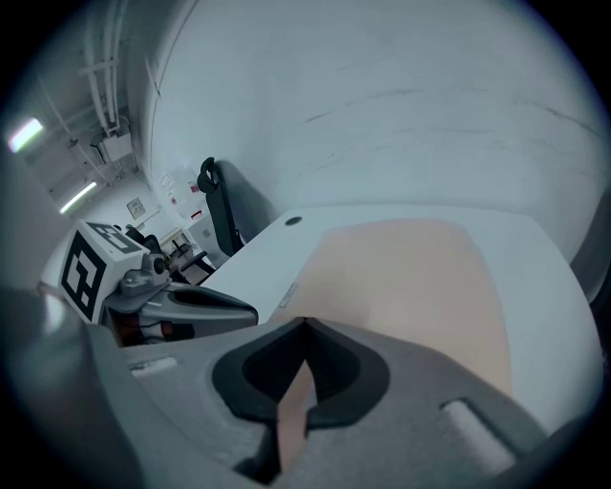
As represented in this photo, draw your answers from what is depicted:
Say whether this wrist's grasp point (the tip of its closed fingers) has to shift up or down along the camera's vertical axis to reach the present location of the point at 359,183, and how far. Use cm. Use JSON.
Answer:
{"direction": "up", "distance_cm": 25.0}

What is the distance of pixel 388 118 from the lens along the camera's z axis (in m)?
0.277

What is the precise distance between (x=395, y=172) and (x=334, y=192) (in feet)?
0.710

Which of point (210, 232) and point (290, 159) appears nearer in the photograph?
point (290, 159)

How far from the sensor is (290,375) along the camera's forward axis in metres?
0.081

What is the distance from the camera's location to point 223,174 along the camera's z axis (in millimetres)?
775

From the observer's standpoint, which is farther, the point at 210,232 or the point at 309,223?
the point at 210,232

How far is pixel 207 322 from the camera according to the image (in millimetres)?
100

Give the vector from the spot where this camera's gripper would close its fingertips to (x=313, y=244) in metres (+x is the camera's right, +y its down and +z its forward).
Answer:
(0.026, -0.050, 0.270)

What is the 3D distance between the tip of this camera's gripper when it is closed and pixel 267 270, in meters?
0.259

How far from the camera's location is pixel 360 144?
359 millimetres

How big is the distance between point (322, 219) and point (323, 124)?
0.306 m

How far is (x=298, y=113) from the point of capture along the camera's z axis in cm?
37.8

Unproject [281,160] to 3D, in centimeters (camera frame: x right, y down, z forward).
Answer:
(-10.2, -33.5, 53.1)

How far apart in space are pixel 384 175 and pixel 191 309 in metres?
0.508

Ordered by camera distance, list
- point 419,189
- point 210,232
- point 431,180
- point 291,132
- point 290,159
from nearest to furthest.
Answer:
point 431,180
point 419,189
point 291,132
point 290,159
point 210,232

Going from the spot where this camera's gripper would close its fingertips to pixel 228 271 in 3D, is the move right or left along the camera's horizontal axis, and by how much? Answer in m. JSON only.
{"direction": "left", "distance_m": 0.226}

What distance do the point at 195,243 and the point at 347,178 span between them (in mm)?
1305

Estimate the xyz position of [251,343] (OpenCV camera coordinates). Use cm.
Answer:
(-3.0, 5.4, 6.6)

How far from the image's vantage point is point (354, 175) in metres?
0.427

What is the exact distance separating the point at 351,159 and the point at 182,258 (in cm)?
462.0

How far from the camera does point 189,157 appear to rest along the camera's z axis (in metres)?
0.872

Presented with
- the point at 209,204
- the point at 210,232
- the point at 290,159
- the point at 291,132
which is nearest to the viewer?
the point at 291,132

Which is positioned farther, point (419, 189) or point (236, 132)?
point (236, 132)

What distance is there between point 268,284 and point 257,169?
1.846ft

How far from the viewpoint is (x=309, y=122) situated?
0.384m

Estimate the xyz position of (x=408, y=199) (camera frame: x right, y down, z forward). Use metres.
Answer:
(0.312, -0.137, 0.378)
